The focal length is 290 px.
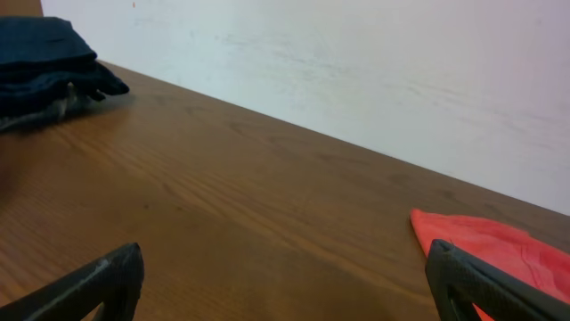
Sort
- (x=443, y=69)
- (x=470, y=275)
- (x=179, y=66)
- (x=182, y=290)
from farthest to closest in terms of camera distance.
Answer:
(x=179, y=66) → (x=443, y=69) → (x=182, y=290) → (x=470, y=275)

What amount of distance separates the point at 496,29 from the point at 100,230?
0.615 m

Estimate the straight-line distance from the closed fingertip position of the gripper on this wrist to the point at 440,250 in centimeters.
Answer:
5.0

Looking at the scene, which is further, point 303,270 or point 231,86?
point 231,86

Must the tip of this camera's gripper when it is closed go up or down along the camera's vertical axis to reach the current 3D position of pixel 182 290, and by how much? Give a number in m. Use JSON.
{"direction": "down", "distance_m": 0.085}

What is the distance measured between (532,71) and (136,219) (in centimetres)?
61.0

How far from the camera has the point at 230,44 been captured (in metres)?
0.636

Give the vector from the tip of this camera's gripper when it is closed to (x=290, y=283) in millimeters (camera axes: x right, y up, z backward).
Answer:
(9, -91, -198)

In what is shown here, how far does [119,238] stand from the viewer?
0.301 m

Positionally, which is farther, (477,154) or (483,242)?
(477,154)

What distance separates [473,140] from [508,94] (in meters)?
0.092

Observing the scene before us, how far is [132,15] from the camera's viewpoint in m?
0.709

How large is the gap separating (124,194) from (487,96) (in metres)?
0.581

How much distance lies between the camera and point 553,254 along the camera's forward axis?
1.188 feet

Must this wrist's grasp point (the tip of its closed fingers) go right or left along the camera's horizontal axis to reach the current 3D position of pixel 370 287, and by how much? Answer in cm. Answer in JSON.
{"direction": "right", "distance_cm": 9.3}

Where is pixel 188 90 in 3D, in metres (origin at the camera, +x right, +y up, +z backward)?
(-0.233, 0.171, -0.716)

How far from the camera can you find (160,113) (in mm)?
579

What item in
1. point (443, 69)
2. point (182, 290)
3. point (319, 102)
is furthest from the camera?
point (319, 102)

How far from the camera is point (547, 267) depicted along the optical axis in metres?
0.345

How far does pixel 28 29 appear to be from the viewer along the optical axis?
0.494 metres

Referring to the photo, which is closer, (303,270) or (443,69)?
(303,270)

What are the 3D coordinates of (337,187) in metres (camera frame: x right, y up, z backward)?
(0.087, -0.045, -0.460)

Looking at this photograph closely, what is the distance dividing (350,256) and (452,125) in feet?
1.135

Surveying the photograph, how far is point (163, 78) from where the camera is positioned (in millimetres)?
750

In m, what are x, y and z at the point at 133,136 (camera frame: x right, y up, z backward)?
(-0.249, 0.037, -0.481)

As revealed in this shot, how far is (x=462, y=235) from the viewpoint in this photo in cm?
38.3

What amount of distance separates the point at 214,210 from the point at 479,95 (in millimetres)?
476
